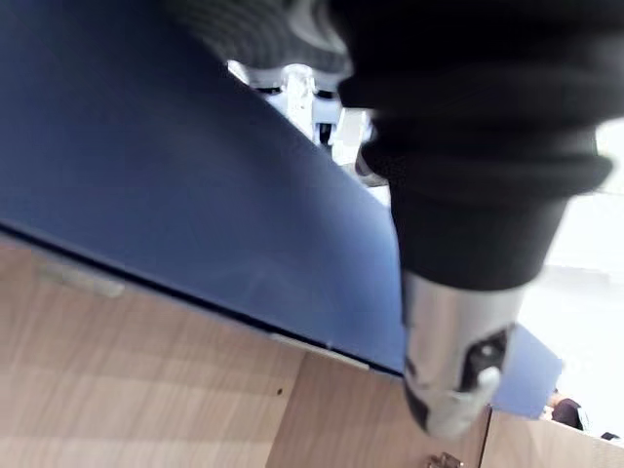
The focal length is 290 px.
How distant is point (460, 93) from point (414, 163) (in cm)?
1.3

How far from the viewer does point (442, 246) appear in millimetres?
62

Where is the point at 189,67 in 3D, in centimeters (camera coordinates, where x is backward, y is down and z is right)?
(-6.1, -3.6, -2.7)

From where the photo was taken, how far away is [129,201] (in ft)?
0.190

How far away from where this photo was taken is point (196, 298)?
71 millimetres

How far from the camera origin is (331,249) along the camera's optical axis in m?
0.089

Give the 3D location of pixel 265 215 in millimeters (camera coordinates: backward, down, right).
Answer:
(-75, -7, -14)

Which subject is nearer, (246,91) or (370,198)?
(246,91)

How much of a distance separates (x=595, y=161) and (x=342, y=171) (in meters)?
0.055

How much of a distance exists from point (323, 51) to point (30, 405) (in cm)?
43.3

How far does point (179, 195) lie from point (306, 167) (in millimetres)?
32

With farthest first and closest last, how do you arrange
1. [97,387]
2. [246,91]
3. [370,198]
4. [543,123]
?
[97,387] → [370,198] → [246,91] → [543,123]

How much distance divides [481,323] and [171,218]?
72 mm

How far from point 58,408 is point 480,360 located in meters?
0.427

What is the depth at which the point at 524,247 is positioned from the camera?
0.058 metres

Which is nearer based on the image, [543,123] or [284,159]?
[543,123]

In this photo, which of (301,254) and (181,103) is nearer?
(181,103)

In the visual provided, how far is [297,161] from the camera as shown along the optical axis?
0.077 metres

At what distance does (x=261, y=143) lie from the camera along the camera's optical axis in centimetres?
7.1

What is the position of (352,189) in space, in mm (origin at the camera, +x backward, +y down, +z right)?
(-90, -16, 10)

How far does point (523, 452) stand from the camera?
0.341 metres

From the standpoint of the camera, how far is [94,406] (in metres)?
0.339

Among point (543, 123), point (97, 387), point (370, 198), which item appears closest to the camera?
point (543, 123)
